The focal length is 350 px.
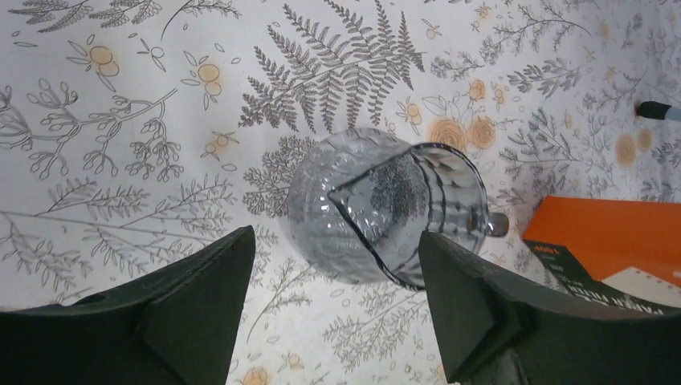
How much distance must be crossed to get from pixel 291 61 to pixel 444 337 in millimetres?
200

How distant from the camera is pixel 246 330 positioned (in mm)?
235

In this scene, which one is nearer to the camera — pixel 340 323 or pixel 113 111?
pixel 113 111

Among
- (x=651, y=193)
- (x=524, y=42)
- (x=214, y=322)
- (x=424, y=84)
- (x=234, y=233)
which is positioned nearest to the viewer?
(x=214, y=322)

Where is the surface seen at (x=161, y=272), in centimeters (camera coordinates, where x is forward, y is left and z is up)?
(9.5, 5.0, -2.1)

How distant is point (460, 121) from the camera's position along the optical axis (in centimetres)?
30.1

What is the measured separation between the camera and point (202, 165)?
220mm

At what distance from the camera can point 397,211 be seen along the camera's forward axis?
0.912 ft

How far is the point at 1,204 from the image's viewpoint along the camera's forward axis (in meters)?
0.181

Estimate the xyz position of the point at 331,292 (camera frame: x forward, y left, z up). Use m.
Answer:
(0.259, 0.008, -0.072)

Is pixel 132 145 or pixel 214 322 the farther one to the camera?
pixel 132 145

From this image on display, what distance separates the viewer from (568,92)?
35.6 cm

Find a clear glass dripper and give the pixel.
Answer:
(386, 212)

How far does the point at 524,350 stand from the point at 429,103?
9.78 inches

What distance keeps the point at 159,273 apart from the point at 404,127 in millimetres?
224

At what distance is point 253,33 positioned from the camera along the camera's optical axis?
8.99 inches

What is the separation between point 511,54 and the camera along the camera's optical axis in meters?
0.322

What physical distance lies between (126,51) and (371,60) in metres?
0.163
